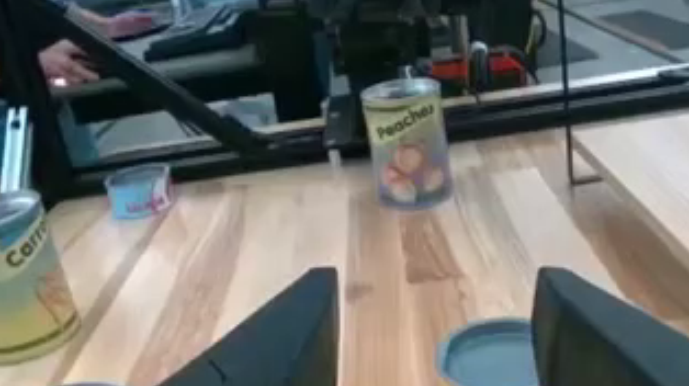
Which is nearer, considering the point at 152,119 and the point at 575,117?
the point at 575,117

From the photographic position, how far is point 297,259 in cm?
56.2

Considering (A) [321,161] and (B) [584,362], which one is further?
(A) [321,161]

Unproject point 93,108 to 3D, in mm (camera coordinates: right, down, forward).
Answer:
(-327, -110, 934)

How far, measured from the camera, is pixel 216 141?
830 millimetres

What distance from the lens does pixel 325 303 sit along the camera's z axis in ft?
0.293

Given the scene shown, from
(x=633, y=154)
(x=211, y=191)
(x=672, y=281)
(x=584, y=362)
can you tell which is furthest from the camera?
(x=211, y=191)

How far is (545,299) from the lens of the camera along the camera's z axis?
0.315 ft

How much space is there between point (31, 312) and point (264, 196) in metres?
0.272

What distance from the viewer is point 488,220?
1.871 ft

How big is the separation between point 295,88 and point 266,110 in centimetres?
6.4

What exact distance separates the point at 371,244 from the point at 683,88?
413 mm

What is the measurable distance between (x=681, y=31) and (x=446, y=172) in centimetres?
337.6

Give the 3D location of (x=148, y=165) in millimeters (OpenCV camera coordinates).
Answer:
(-209, -29, 766)

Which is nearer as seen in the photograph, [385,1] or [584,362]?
[584,362]

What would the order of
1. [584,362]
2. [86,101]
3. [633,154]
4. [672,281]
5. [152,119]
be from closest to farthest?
[584,362] < [672,281] < [633,154] < [86,101] < [152,119]

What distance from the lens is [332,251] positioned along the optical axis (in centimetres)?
56.8

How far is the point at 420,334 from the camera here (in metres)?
0.438

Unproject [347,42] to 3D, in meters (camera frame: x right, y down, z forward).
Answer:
(0.004, -0.147, 0.694)

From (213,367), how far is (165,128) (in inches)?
36.06

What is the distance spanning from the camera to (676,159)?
1.627 ft

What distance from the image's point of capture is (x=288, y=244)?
591 millimetres

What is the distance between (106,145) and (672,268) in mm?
731
